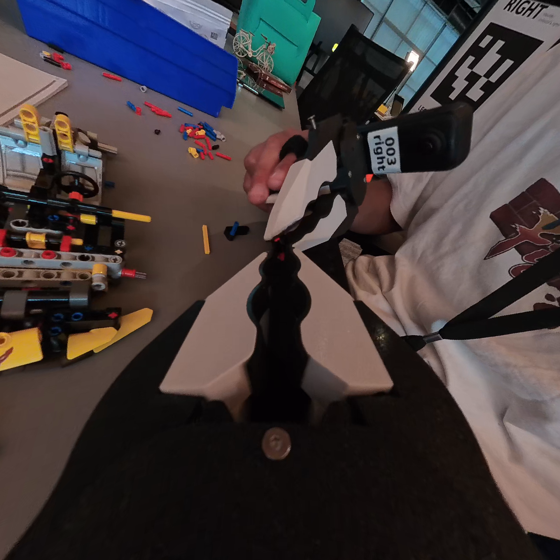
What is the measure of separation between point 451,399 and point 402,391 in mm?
12

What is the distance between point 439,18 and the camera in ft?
16.317

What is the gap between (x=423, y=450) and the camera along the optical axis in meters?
0.052

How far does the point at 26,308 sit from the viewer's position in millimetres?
119

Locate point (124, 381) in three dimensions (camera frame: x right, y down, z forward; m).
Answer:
(-0.043, 0.028, 0.066)

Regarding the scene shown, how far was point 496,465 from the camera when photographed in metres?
0.204

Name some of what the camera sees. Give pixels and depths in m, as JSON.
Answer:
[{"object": "red pin", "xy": [277, 239], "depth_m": 0.154}, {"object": "blue bin", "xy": [136, 45], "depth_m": 0.351}, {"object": "yellow axle", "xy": [206, 239], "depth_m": 0.239}]

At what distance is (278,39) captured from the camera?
40.51 inches

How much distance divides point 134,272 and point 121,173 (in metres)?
0.146

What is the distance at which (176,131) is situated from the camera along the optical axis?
0.354 meters

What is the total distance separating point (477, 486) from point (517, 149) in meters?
0.312

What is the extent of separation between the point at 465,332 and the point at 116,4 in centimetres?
57.1

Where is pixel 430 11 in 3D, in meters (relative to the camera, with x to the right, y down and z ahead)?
(3.181, -5.658, 4.952)

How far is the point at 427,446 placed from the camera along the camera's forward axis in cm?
5.3

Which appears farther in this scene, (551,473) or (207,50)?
(207,50)

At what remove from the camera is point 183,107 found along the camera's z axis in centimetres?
41.9

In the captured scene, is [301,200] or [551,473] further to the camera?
[551,473]

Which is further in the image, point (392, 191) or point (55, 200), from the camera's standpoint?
point (392, 191)
